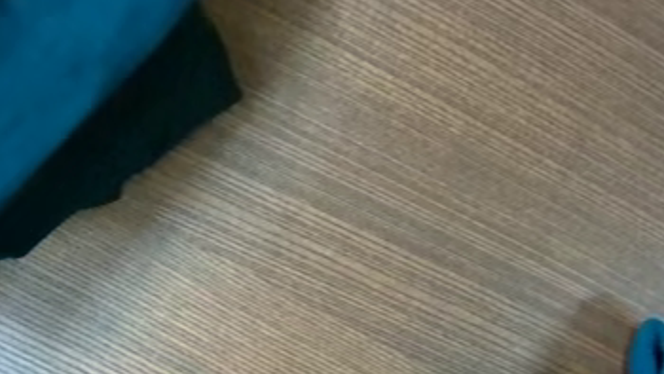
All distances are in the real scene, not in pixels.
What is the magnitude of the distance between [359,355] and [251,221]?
0.247 ft

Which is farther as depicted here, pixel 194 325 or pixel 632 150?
pixel 632 150

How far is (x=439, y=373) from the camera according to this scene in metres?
0.269

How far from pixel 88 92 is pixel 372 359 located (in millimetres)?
162

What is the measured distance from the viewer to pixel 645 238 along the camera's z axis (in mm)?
289

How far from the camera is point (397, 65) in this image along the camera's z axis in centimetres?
27.9

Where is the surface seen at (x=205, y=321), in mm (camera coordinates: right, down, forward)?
(-53, 57, 257)

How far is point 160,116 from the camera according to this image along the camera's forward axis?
226 millimetres

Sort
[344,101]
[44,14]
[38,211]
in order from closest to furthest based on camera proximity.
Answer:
[44,14] → [38,211] → [344,101]

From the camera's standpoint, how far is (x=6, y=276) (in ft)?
0.811

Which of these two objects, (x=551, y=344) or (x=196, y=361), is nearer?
(x=196, y=361)

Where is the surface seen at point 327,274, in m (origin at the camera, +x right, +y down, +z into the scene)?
(-0.002, 0.038, 0.266)

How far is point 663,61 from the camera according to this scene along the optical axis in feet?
0.977

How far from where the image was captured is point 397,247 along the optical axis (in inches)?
10.68

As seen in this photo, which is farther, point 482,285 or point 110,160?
point 482,285

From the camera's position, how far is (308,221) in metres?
0.267

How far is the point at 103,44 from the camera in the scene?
0.564ft

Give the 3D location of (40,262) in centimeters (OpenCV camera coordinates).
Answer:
(-11.9, 3.1, 24.9)

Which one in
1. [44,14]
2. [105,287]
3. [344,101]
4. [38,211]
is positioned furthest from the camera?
[344,101]

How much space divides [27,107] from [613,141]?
0.811ft

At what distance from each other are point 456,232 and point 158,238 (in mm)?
130

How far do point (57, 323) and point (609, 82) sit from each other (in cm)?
26.8

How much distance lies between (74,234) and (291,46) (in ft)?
0.396
